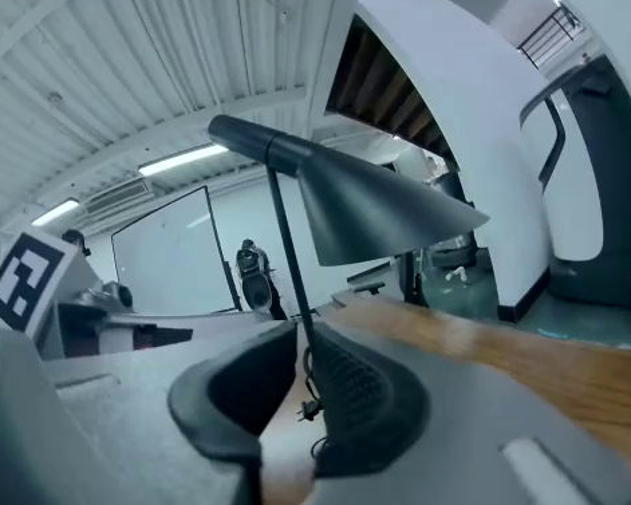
Q1. From the camera, how far is the spot at (342, 101) in m? Tell me briefly.
A1. Looks like 2.19 meters.

Q2. From the camera, how far is the spot at (257, 106) in m? Tell me briefly.
A2. Looks like 1.89 meters.

Q3. From the camera, how far is the spot at (227, 244) in m? Tell me briefly.
A3. Looks like 3.37 meters.

Q4. From the camera, how far is the spot at (231, 206) in m? Tell me briefly.
A4. Looks like 3.40 meters.

Q5. From the camera, how far is the spot at (335, 36) in m? Tell me briefly.
A5. Looks like 1.18 meters.

Q6. From the camera, how far is the spot at (180, 170) in m? Tell me briefly.
A6. Looks like 2.85 meters.

Q7. What's the depth to the spot at (464, 149) in m? Tell me briefly.
A7. The camera is 0.85 meters from the spot at (464, 149).

Q8. Checking: how far is the spot at (335, 36) from the spot at (342, 101) in m? Tell me briefly.
A8. It's about 1.03 meters.

